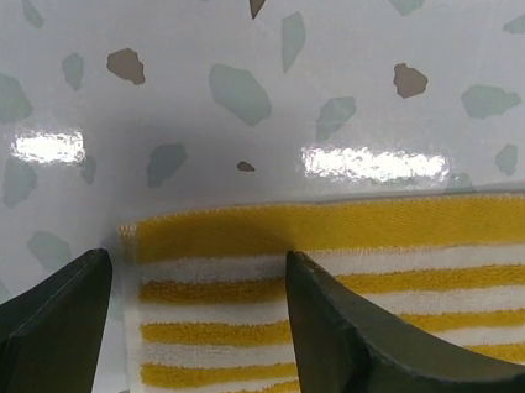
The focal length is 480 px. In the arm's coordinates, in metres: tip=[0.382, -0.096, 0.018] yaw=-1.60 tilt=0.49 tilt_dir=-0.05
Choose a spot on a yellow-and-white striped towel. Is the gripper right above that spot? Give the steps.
Yellow-and-white striped towel: at (377, 276)
Going straight down, the gripper lands at: (196, 256)
Error right in the picture ≈ 0.058 m
Error up in the picture ≈ -0.007 m
Picture right, in the arm's axes = (cos(yaw), sin(yaw)) = (cos(-1.60), sin(-1.60)) = (-0.029, -1.000)
Picture up, in the arm's axes = (-sin(yaw), cos(yaw)) = (1.000, -0.029)
Move = error right × picture right + error up × picture up = 0.058 × (-0.029, -1.000) + (-0.007) × (1.000, -0.029) = (-0.009, -0.058) m
Target = tip + move = (0.382, -0.096) + (-0.009, -0.058) = (0.373, -0.154) m
Length of the move = √((-0.009)² + (-0.058)²) = 0.059 m
Lined up (within 0.02 m)? 0.059 ≥ 0.02, so no
